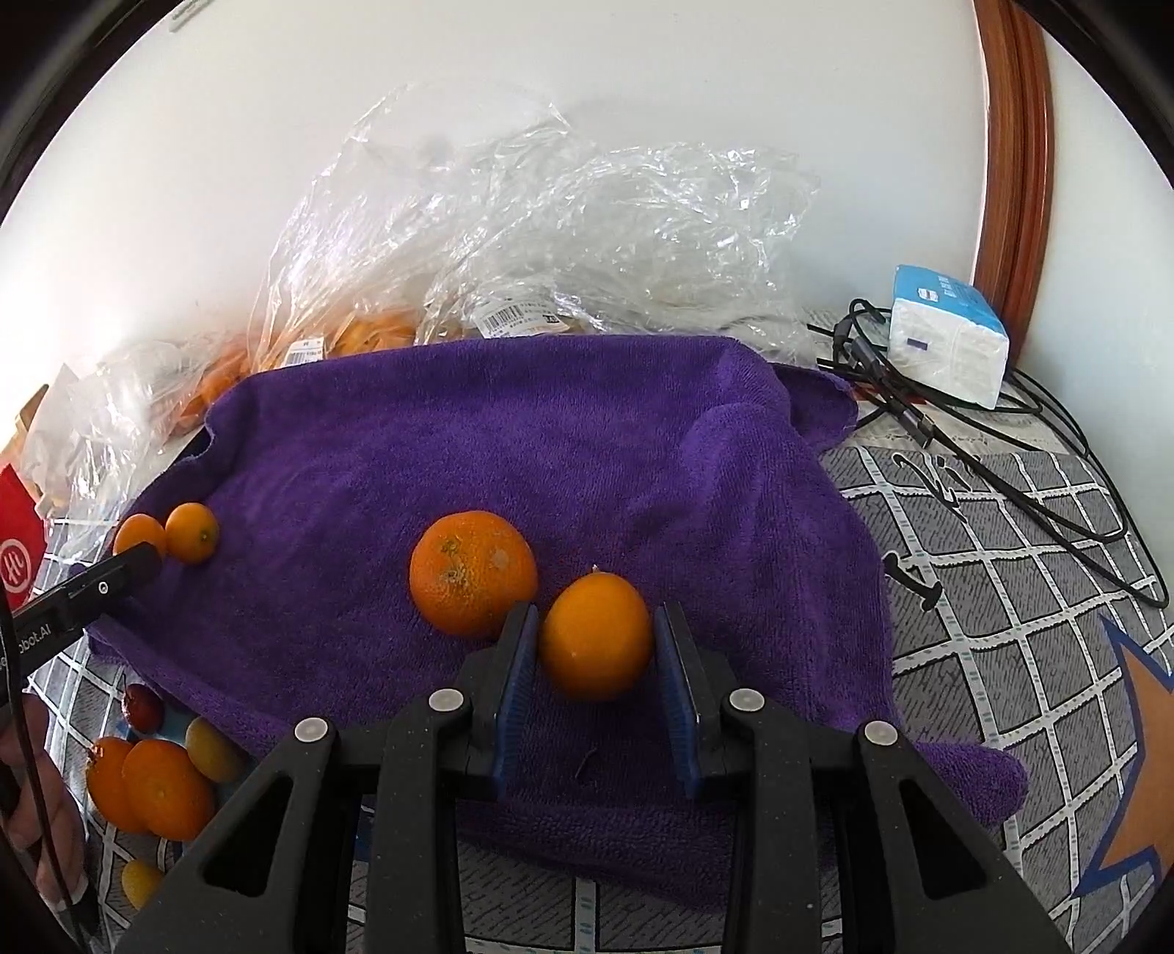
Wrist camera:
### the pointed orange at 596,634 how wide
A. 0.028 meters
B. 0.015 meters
A

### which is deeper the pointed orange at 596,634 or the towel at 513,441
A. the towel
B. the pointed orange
A

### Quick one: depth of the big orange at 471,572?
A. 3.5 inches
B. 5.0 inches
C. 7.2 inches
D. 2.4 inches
B

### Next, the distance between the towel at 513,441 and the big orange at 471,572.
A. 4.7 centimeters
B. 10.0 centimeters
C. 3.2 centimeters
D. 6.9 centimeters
B

